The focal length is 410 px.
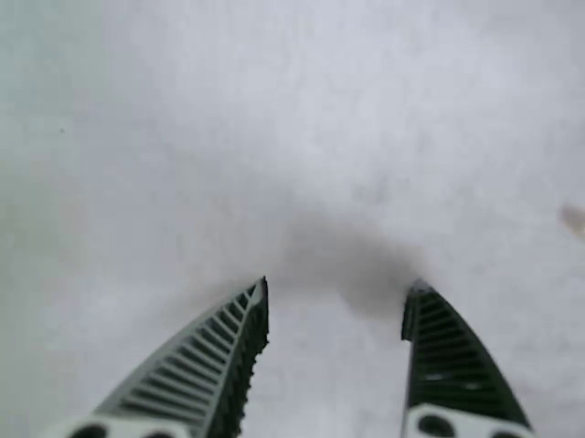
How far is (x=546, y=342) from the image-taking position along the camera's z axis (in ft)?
0.424

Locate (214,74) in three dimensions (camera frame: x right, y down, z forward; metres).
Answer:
(-0.019, -0.038, 0.114)

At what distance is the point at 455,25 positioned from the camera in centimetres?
11.0

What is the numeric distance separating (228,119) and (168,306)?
61mm

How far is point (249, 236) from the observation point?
0.125m

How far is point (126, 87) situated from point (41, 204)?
4.4cm

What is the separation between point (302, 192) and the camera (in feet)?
0.398

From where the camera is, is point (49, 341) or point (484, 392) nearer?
point (484, 392)

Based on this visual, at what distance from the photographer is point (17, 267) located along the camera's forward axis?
130 mm

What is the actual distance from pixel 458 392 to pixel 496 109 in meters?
0.076

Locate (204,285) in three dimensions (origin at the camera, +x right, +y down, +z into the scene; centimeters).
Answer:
(-2.4, 2.2, 12.9)

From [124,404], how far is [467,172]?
10.4cm

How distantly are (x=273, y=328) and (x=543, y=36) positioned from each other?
113 millimetres

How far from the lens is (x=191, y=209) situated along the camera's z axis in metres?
0.123

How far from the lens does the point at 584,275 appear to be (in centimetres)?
12.4

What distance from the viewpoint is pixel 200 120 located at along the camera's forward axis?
0.117 metres

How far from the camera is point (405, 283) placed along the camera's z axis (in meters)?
0.126

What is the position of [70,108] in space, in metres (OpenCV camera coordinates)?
(-0.059, -0.030, 0.117)

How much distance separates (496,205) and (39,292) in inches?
5.57

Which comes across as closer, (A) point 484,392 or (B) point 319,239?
(A) point 484,392
